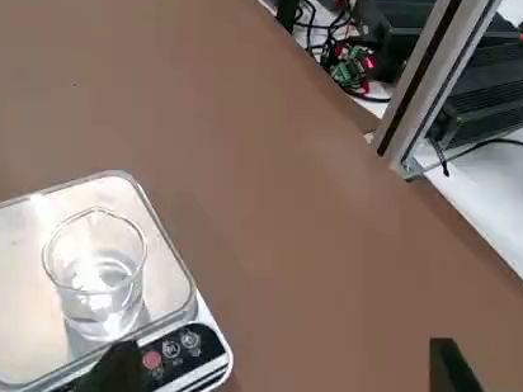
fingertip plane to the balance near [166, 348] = 18.6 centimeters.
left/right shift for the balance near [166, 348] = Left: 10.0 centimeters.
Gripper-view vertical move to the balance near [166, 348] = Down.
